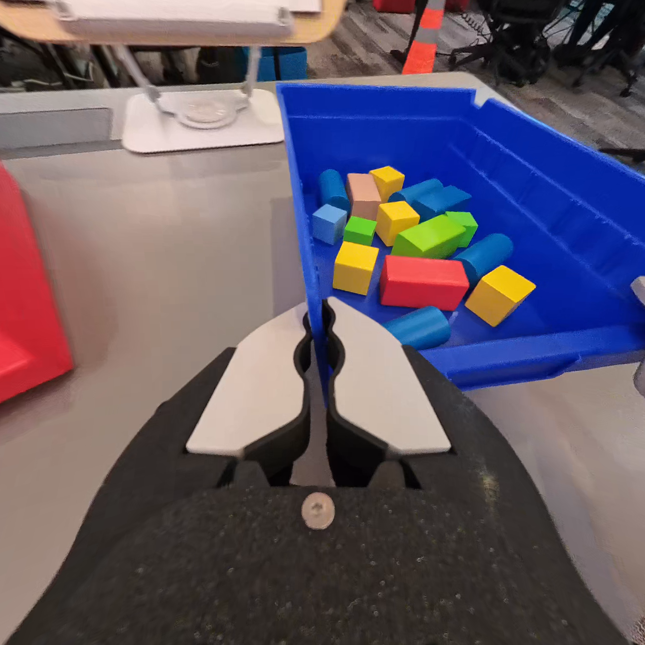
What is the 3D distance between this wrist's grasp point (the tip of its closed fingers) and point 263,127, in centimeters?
39.7

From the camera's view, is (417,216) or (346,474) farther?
(417,216)

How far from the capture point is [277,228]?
308mm

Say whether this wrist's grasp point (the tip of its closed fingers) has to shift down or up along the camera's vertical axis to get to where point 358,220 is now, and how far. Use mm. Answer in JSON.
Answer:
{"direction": "up", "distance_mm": 86}

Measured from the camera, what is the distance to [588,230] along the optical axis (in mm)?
192

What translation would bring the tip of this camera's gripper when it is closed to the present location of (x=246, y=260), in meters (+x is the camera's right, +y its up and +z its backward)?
(-0.078, 0.055, -0.138)

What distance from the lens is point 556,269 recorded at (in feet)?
0.696

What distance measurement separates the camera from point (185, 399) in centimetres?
7.5

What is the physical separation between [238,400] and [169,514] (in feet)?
0.097

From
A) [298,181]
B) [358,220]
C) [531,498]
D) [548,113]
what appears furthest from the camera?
[548,113]

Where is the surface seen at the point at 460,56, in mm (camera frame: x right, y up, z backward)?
(1248, 2401, -2443)

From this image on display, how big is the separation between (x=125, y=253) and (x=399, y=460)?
1.051 feet

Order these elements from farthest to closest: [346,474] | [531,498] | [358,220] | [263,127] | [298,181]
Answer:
1. [263,127]
2. [358,220]
3. [346,474]
4. [298,181]
5. [531,498]

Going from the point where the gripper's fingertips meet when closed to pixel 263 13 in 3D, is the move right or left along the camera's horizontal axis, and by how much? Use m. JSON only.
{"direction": "left", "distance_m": 0.056}

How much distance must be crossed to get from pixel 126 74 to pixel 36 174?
7.894 feet

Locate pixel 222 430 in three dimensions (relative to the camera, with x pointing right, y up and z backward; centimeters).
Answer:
(-2.5, -2.7, -6.7)

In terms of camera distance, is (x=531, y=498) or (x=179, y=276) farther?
(x=179, y=276)

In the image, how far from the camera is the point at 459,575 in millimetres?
42

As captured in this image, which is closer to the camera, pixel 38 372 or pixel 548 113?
pixel 38 372

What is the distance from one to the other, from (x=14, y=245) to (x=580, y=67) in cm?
437.4

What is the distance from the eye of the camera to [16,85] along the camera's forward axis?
5.530 ft

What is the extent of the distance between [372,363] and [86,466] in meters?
0.216

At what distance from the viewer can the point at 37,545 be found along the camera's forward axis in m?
0.161

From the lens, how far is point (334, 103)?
0.272 m

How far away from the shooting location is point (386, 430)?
6.7cm

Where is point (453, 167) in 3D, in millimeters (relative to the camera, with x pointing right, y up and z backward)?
(150, 178, -309)

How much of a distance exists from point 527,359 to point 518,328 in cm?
10.2
